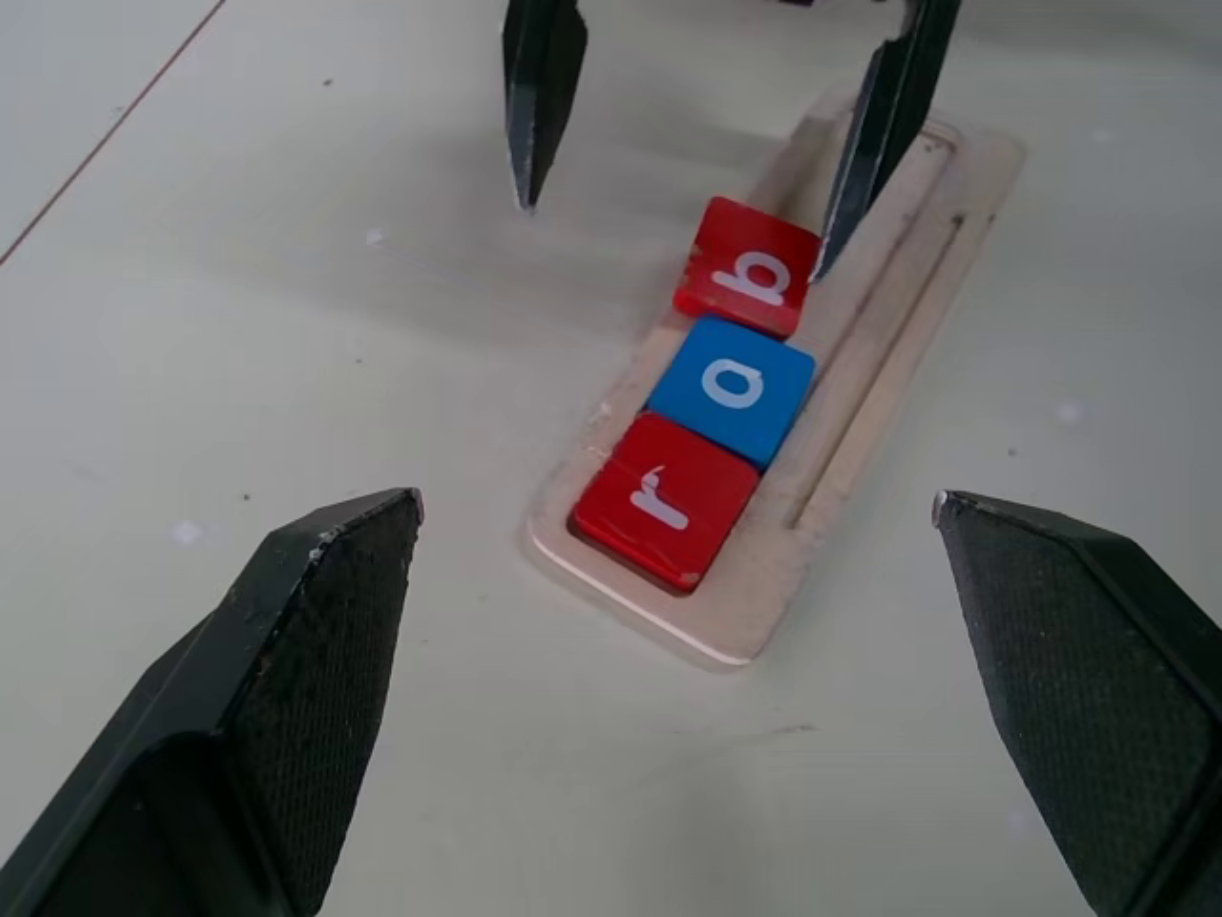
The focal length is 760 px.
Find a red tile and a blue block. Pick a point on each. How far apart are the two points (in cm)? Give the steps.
Red tile: at (663, 505), depth ≈ 16.5 cm
Blue block: at (736, 386), depth ≈ 17.7 cm
Offset in the image plane ≈ 3.3 cm
Depth offset = 17.7 - 16.5 = 1.2 cm
Distance = √(offset in the image plane² + depth offset²) = √(3.3² + 1.2²) = 3.5 cm
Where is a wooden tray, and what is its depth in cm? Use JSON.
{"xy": [875, 310], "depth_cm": 19.3}
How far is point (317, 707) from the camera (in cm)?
7.0
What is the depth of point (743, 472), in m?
0.168
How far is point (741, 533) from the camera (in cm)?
16.7
